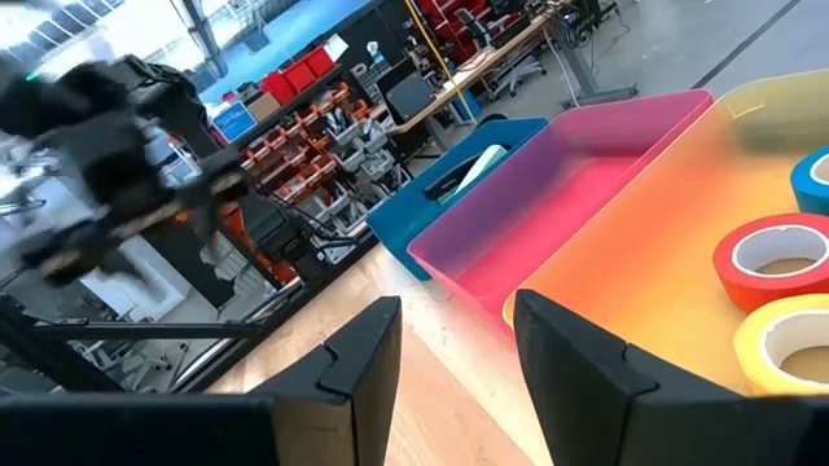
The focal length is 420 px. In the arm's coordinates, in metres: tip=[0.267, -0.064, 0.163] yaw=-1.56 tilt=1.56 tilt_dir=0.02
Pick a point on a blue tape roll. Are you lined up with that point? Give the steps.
Blue tape roll: pixel (810, 185)
Spot straight below the gripper: below the picture
Gap right in the picture ≈ 0.180 m
Gap up in the picture ≈ 0.150 m
Picture right, in the arm's axes = (cos(yaw), sin(yaw)) = (cos(-1.56), sin(-1.56)) = (0.011, -1.000)
Picture up, in the arm's axes = (-sin(yaw), cos(yaw)) = (1.000, 0.011)
Move = gap right * picture right + gap up * picture up = 0.180 * (0.011, -1.000) + 0.150 * (1.000, 0.011) = (0.152, -0.178) m
Target = tip + move = (0.267, -0.064) + (0.152, -0.178) = (0.419, -0.242) m
Length of the move = sqrt(0.152^2 + (-0.178)^2) = 0.234 m
Lined up (within 0.02 m)? 0.234 >= 0.02, so no
